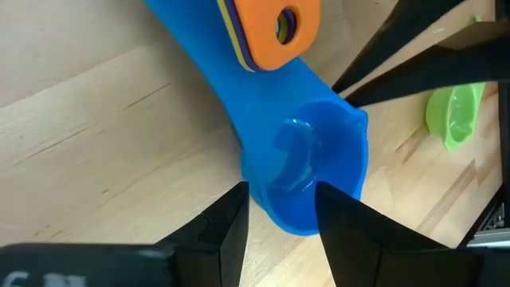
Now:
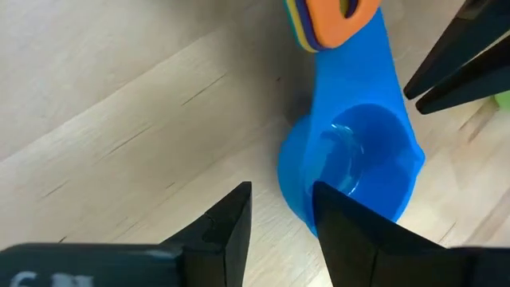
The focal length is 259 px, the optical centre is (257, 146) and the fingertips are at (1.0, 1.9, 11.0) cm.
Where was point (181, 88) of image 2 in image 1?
[119, 94]
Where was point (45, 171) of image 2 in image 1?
out of view
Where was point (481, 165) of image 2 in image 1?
[415, 181]
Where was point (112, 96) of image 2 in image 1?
[40, 94]
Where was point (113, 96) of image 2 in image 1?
[41, 94]
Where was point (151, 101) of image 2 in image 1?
[84, 104]
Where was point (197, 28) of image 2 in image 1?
[135, 36]
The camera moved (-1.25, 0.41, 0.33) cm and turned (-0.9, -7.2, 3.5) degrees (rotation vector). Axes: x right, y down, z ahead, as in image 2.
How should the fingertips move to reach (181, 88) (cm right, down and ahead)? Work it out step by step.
In image 1: (119, 94)
Lens distortion: small
With the camera's turn undone = (119, 94) rotated by (0.9, 7.2, -3.5) degrees = (155, 100)
Disparity in x = 155 - 181 = -26 px
Pixels from centre = 155 - 257 = -102 px
Depth = (focal length * move right - pixels from centre * move ahead) / disparity = (259 * (-1.25) - (-102) * 0.33) / (-26) = (-323.75 - (-33.66)) / (-26) = -290.09 / (-26) = 11.2 cm
Right of the camera = (x - centre x) * depth / focal length = (181 - 257) * 11.2 / 259 = -3.3 cm
Down from the camera = (y - centre y) * depth / focal length = (88 - 146) * 11.2 / 259 = -2.5 cm
From the fingertips = (right, down, depth) - fingertips = (-3.3, -2.5, 11.2) - (1.0, 1.9, 11.0) = (-4.3, -4.4, 0.2) cm
Between the fingers? no
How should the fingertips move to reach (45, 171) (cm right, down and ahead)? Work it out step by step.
In image 1: out of view, so can't triangulate
Depth ≈ 9.4 cm
Right of the camera = (x - centre x) * depth / focal length = (45 - 257) * 9.4 / 259 = -7.7 cm
Down from the camera = (y - centre y) * depth / focal length = (171 - 146) * 9.4 / 259 = 0.9 cm
From the fingertips = (right, down, depth) - fingertips = (-7.7, 0.9, 9.4) - (1.0, 1.9, 11.0) = (-8.7, -1.0, -1.6) cm
Between the fingers? no
